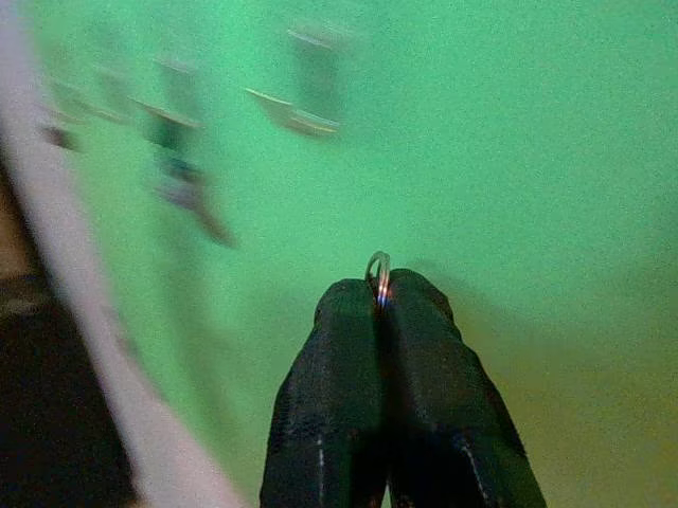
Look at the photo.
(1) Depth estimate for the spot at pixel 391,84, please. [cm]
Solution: Approximately 10.0cm
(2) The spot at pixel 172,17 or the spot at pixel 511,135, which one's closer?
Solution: The spot at pixel 511,135
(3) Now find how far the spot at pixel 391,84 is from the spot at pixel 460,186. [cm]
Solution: Approximately 2.9cm
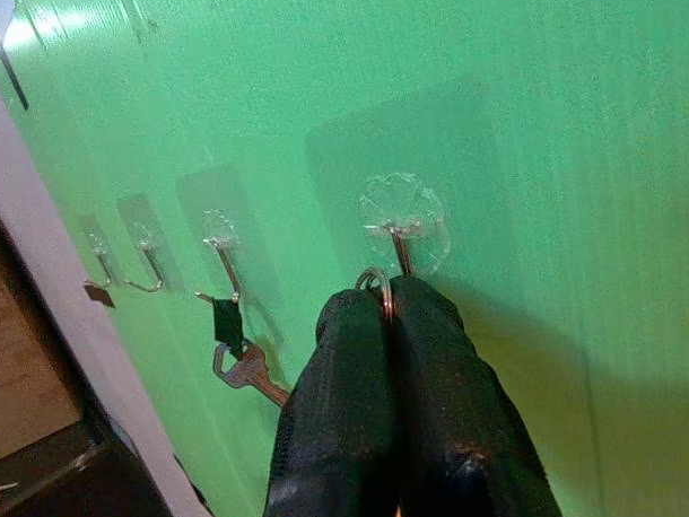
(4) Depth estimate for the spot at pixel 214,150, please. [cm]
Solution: Approximately 15.3cm
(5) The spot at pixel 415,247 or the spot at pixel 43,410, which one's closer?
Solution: The spot at pixel 415,247
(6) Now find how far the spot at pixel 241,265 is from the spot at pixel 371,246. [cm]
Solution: Approximately 7.5cm
